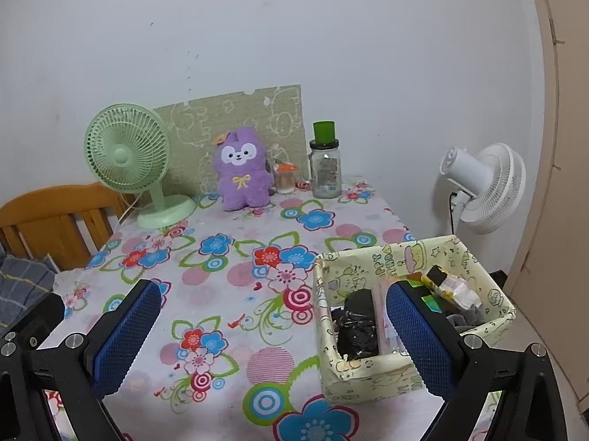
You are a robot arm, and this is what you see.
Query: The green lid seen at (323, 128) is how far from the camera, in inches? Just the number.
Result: 24.0
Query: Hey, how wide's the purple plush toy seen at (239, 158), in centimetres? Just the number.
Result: 12.5
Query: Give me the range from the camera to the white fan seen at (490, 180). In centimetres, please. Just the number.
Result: 59.5
